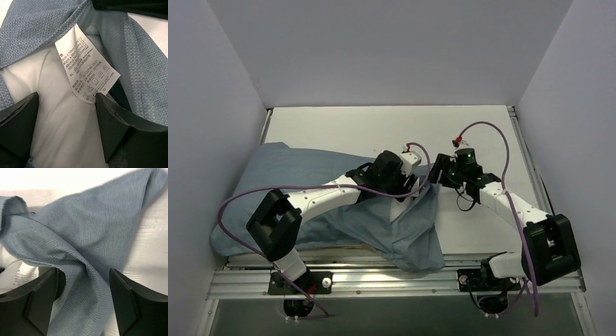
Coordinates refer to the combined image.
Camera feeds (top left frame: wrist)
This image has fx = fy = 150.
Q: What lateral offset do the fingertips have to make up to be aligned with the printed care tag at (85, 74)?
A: 1.4 cm right
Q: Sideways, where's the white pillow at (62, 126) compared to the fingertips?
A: 0.6 cm left
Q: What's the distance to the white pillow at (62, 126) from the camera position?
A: 13.4 cm
